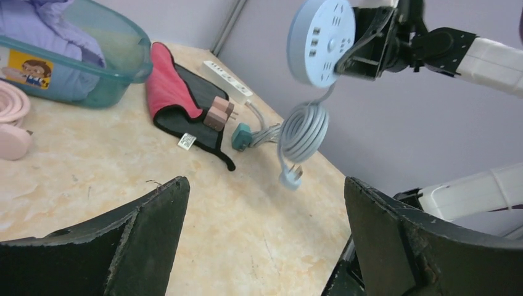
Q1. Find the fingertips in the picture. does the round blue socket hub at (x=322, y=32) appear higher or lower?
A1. The round blue socket hub at (x=322, y=32) is higher in the picture.

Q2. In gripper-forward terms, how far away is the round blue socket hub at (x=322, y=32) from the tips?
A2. Still 0.225 metres.

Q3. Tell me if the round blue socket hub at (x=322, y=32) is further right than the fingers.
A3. yes

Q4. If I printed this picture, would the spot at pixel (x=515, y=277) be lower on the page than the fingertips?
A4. Yes.

